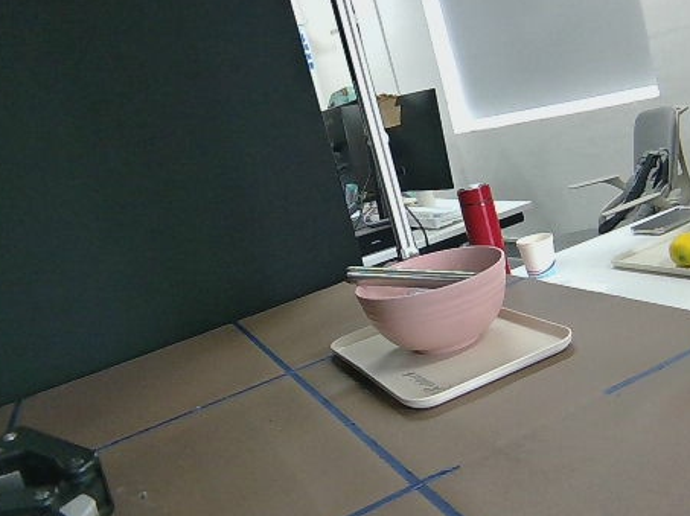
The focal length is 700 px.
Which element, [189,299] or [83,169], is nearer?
[83,169]

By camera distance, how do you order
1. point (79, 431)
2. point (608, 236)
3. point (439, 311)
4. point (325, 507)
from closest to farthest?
point (325, 507) → point (439, 311) → point (79, 431) → point (608, 236)

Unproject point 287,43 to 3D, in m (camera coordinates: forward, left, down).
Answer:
(1.400, 0.116, -0.431)

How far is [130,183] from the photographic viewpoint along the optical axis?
1.294 m

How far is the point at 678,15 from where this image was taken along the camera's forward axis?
287.8 cm

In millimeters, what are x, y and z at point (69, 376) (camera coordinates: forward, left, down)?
(1274, 495, 213)

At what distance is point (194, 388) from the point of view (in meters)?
1.047

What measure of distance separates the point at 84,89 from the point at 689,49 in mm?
2560

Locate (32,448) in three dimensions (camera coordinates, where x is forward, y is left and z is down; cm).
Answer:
(28.5, 12.5, 7.6)

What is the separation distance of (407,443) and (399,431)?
30 millimetres

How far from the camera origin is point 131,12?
1.271 m

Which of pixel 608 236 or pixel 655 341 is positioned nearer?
pixel 655 341

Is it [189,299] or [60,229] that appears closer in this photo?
[60,229]

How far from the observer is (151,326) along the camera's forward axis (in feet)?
4.338

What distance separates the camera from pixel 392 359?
3.003 ft

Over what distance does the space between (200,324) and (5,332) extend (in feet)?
1.109

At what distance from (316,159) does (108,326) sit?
51.8 cm

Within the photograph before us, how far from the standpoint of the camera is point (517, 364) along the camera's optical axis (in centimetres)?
78.0

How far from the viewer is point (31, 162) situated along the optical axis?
4.029ft

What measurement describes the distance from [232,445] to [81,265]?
1.997 ft

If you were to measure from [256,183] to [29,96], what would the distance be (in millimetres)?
433

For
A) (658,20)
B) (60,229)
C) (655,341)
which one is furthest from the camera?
(658,20)

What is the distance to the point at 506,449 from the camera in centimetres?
63.2
